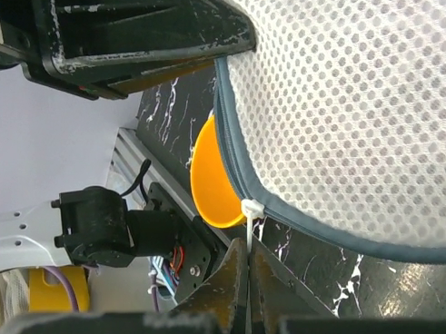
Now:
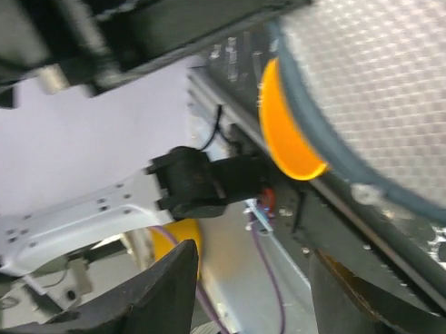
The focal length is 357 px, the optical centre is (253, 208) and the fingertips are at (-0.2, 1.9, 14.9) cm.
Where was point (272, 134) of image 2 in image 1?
[196, 184]
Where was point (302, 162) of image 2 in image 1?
[223, 211]
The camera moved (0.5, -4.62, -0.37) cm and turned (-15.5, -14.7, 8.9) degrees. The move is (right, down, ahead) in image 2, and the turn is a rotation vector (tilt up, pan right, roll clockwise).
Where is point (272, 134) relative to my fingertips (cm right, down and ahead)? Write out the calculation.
Match in image 1: (196, 184)
Lens distortion: small
With the camera's turn undone = (196, 184) rotated by (15.5, 14.7, -8.9) degrees = (277, 86)
Parallax in y = 86 − 134 = -48 px
Pixels from centre = 86 − 208 = -122 px
Depth = (focal length × move down − pixels from centre × move ahead) ÷ parallax = (357 × (-4.62) − (-122) × (-0.37)) ÷ (-48) = (-1649.34 − 45.14) ÷ (-48) = -1694.48 ÷ (-48) = 35.3 cm
Right of the camera = (x − centre x) × depth ÷ focal length = (272 − 253) × 35.3 ÷ 357 = 1.9 cm
Down from the camera = (y − centre y) × depth ÷ focal length = (134 − 208) × 35.3 ÷ 357 = -7.3 cm
Offset = (right, down, depth) − fingertips = (1.9, -7.3, 35.3) − (-0.2, 1.9, 14.9) = (2.1, -9.2, 20.4) cm
Between the fingers? no
